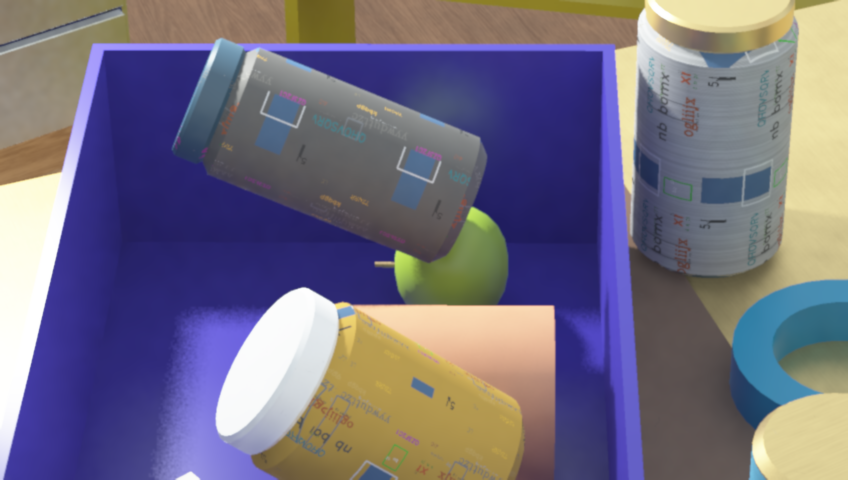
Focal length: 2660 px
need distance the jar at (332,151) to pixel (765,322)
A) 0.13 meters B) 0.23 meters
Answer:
B
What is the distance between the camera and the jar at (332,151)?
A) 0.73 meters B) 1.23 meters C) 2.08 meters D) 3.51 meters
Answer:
B
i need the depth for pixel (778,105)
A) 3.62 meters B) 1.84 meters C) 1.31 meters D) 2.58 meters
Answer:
C
